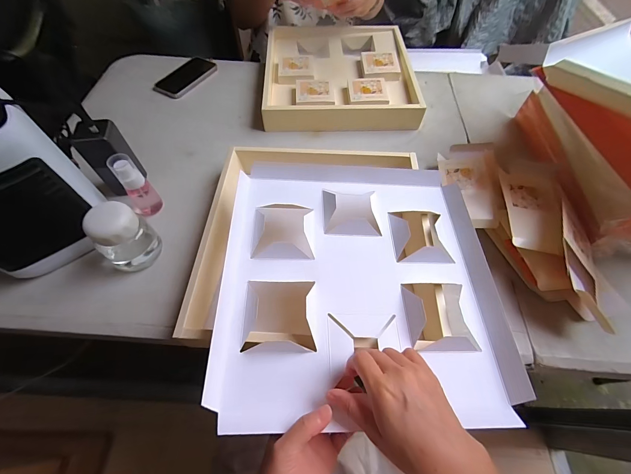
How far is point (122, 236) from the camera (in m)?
0.400
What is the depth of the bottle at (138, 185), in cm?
47.8
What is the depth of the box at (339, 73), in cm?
71.5
